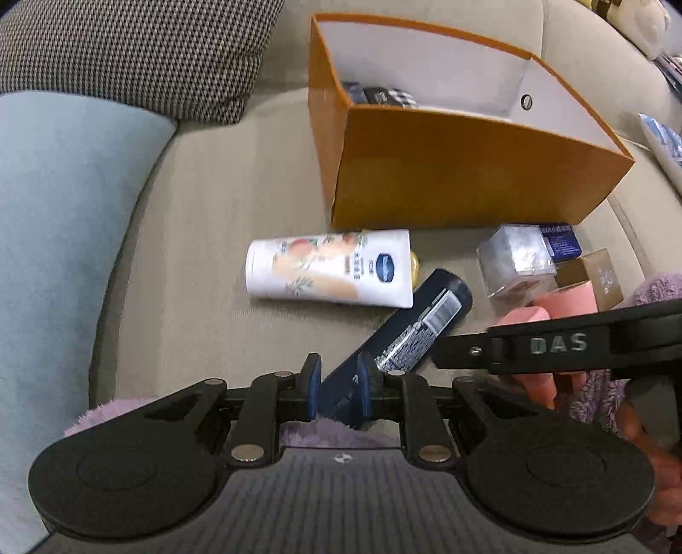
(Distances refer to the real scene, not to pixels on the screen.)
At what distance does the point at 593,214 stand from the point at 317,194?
36.4 cm

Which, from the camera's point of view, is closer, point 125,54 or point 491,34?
point 125,54

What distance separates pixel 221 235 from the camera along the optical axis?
0.812ft

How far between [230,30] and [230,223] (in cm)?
21.6

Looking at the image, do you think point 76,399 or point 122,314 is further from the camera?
point 122,314

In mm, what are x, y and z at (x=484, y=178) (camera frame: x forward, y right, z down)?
(210, 105, -80)

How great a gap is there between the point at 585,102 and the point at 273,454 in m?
0.410

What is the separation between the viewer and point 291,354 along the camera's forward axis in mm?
215

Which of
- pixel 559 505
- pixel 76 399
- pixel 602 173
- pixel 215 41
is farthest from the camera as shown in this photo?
pixel 215 41

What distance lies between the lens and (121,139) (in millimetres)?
216

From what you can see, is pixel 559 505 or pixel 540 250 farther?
pixel 540 250

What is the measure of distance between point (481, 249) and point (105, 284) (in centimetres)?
30.5

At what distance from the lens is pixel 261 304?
0.746 ft

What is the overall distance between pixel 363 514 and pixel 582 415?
23.6cm

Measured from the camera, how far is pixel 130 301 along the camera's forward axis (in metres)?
0.216

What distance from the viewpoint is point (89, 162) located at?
0.590 ft

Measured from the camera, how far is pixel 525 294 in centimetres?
25.4

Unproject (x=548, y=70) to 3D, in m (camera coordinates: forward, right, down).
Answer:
(0.266, 0.255, -0.267)

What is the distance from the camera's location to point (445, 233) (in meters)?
0.272

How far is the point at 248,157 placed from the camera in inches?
11.32

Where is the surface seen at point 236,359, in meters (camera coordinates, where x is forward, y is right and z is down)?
(0.209, -0.072, 0.050)

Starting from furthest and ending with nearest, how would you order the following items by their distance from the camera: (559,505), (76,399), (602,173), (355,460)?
(602,173) > (76,399) > (355,460) > (559,505)

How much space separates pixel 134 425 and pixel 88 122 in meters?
0.277
